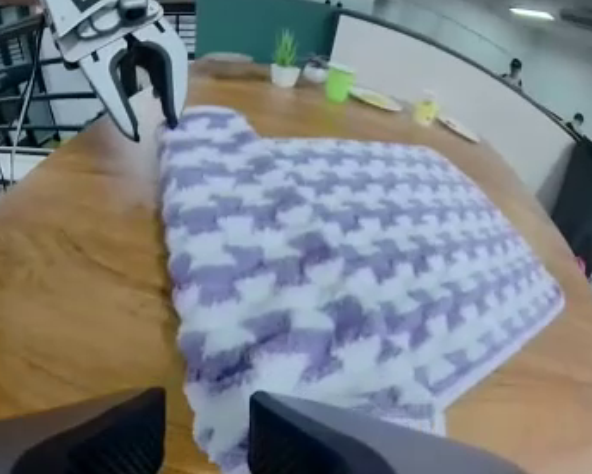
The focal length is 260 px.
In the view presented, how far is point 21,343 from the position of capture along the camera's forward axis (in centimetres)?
9.9

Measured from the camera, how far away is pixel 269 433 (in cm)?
7.2

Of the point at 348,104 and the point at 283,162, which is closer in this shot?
the point at 283,162

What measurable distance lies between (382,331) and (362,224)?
0.375 feet

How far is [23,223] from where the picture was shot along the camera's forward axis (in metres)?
0.161

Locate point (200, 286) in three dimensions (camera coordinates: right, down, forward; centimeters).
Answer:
(-6.5, 3.4, 16.7)

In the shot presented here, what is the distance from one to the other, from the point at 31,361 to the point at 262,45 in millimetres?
965

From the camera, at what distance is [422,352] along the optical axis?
18.9 centimetres

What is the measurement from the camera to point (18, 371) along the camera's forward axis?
0.286 ft

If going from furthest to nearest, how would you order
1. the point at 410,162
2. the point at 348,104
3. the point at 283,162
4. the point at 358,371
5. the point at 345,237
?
the point at 348,104 → the point at 410,162 → the point at 283,162 → the point at 345,237 → the point at 358,371

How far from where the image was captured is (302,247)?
22.7cm

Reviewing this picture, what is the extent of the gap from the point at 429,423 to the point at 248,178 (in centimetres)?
25.9

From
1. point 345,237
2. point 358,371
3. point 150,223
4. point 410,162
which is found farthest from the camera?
point 410,162

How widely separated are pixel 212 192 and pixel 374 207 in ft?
0.582

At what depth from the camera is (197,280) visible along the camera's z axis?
6.68 inches

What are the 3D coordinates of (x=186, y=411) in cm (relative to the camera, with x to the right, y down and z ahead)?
(-5.7, 10.0, 11.9)

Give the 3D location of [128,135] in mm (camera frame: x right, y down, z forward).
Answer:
(-157, -106, 212)

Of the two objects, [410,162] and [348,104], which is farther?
[348,104]

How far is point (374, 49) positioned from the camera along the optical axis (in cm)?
73.9

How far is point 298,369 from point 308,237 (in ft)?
0.390

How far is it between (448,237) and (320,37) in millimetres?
766

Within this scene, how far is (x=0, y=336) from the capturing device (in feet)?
0.308

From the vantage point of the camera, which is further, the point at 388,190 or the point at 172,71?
the point at 388,190
